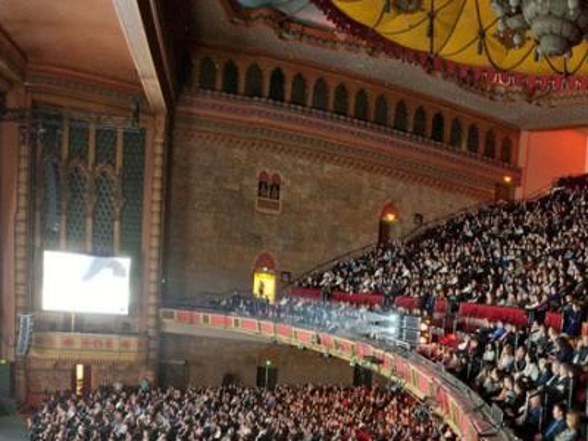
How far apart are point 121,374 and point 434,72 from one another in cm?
1237

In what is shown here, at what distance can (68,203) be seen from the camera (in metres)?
21.2

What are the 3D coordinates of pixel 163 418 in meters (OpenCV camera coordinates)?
(-2.85, 4.33, 15.52)

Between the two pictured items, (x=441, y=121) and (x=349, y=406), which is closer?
(x=349, y=406)

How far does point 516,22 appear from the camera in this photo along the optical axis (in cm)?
1235

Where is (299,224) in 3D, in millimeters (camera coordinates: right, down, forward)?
(168, 139, 23853)

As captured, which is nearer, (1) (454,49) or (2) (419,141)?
(1) (454,49)

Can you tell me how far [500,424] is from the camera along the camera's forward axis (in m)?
7.57

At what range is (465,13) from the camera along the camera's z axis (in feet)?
57.5

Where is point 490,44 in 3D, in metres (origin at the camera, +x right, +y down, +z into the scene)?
(4.89, -4.35, 18.30)

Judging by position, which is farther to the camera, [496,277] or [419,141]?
[419,141]

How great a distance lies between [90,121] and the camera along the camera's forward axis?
20177 mm

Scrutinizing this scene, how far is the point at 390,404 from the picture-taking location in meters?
17.8

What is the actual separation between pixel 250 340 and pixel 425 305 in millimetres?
7472

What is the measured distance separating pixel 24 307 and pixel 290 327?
7.95m

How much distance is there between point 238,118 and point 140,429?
11.3 metres

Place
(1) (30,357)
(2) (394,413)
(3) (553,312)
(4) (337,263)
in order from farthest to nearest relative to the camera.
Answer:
(4) (337,263)
(1) (30,357)
(2) (394,413)
(3) (553,312)

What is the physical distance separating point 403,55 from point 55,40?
29.1 ft

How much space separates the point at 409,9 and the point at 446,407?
10336 millimetres

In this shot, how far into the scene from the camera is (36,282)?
20.8m

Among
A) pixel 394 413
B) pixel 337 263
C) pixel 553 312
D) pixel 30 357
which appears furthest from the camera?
pixel 337 263

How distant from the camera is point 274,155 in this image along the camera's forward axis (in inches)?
924

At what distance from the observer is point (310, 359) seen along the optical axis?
76.5 ft
